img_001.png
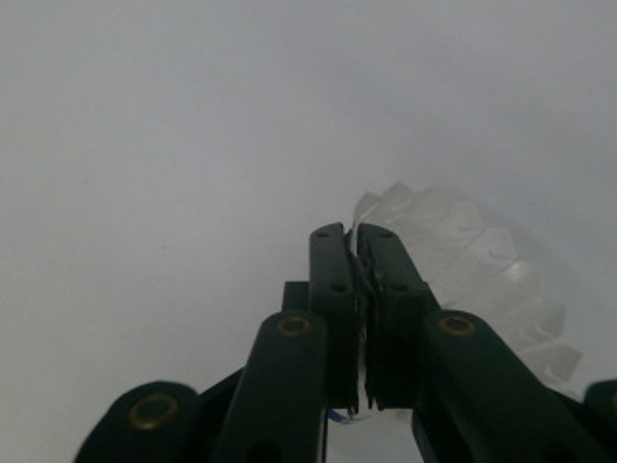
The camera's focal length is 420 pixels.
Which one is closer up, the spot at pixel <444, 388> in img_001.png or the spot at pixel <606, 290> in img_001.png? the spot at pixel <444, 388> in img_001.png
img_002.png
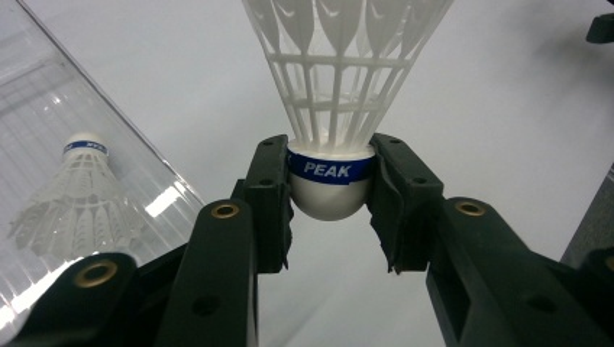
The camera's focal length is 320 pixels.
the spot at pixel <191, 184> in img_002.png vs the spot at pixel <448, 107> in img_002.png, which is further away the spot at pixel <448, 107> in img_002.png
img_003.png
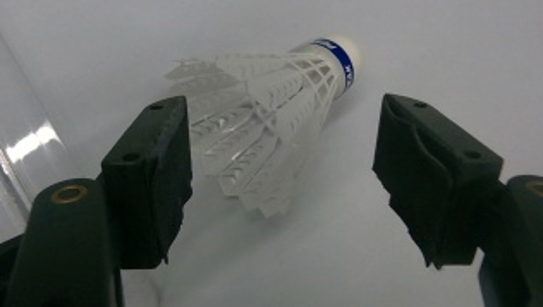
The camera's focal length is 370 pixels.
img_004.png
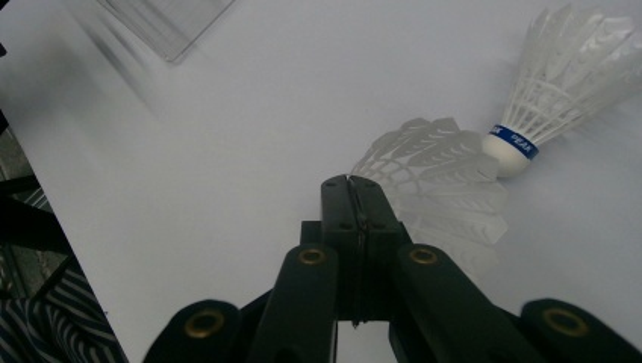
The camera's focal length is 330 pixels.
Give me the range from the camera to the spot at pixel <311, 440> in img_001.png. 4.8 cm
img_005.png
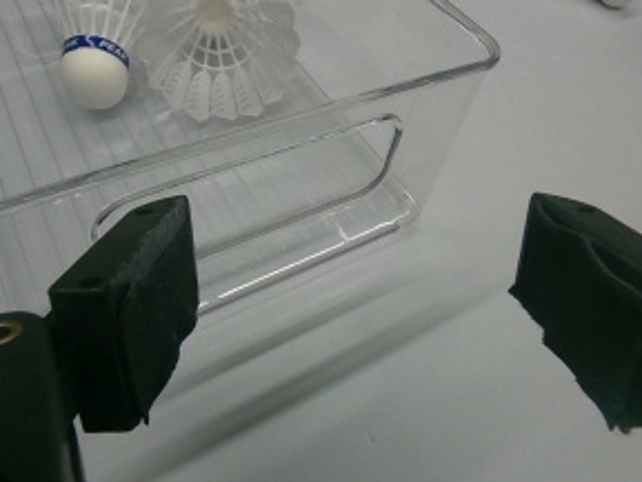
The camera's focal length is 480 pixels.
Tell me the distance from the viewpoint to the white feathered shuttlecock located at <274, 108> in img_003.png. 12.7 cm
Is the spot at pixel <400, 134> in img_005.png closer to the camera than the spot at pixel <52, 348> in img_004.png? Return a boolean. true
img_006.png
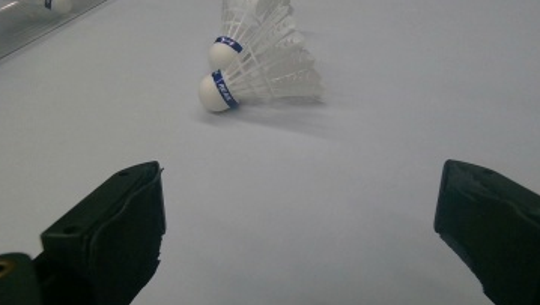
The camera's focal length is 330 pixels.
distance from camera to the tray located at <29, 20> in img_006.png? 40.2 cm
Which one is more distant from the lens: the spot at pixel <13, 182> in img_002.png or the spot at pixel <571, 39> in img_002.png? the spot at pixel <571, 39> in img_002.png
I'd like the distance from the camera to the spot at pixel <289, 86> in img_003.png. 13.0 cm
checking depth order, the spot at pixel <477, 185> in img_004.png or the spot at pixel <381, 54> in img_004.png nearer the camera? the spot at pixel <477, 185> in img_004.png
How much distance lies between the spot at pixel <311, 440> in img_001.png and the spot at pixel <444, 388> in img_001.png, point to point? 2.3 cm
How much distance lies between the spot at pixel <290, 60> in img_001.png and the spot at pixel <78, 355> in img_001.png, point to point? 15.1 cm
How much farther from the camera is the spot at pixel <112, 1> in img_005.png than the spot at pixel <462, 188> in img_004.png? 6.1 cm
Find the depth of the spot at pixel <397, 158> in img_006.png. 18.1 cm
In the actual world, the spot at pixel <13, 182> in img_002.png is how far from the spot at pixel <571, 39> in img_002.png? 56.0 cm
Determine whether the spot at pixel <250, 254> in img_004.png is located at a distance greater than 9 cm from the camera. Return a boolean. true
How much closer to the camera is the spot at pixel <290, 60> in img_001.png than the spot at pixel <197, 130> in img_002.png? 7.6 cm
